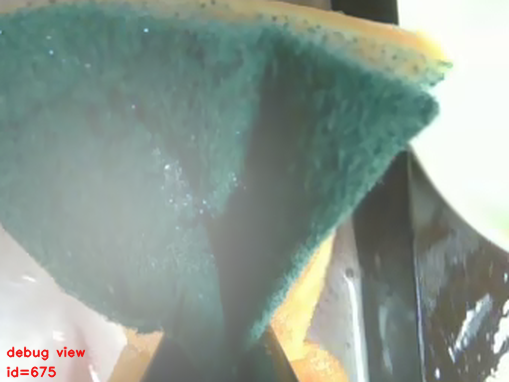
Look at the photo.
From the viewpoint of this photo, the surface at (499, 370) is 7.4 inches away.
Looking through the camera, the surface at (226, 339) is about 3.2 inches away.
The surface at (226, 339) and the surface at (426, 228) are 4.4 inches apart.
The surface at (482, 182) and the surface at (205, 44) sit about 4.6 inches from each other.
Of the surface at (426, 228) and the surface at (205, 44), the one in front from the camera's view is the surface at (205, 44).
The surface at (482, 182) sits 6.3 inches from the camera.
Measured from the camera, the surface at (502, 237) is 6.1 inches away.
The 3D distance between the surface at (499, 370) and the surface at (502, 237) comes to 2.5 inches.
